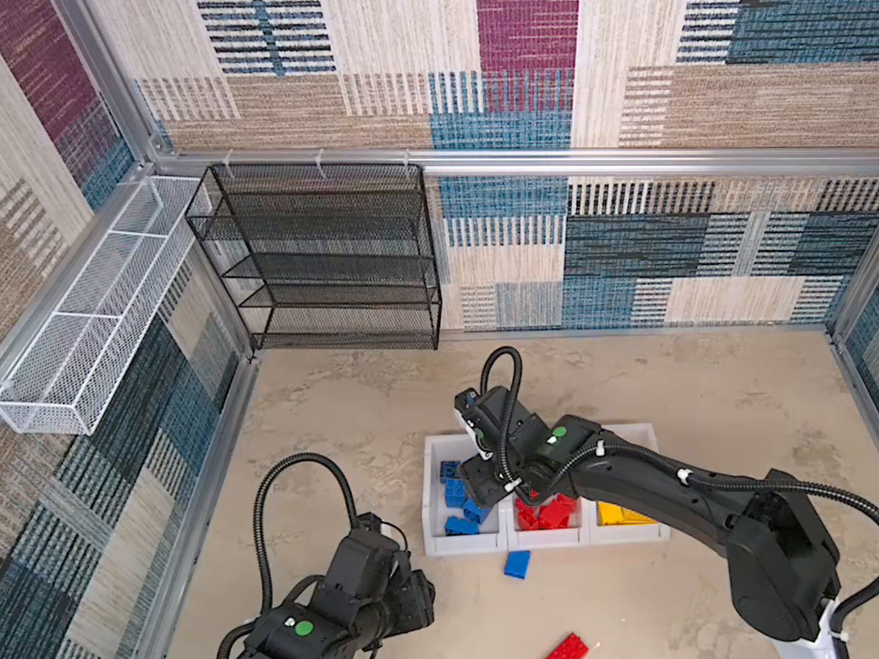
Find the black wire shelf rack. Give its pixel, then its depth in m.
(312, 255), 1.114 m
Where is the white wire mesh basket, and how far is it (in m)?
(66, 379), 0.928 m
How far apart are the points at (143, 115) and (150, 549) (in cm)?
64.0
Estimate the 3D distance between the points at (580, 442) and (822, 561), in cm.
24.8
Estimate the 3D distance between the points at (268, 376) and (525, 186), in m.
0.600
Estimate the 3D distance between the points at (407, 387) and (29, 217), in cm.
59.8
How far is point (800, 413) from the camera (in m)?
1.113
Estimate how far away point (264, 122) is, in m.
0.919
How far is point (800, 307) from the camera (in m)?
1.237
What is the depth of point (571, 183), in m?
1.022
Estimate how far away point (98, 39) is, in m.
0.804
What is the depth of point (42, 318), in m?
0.709
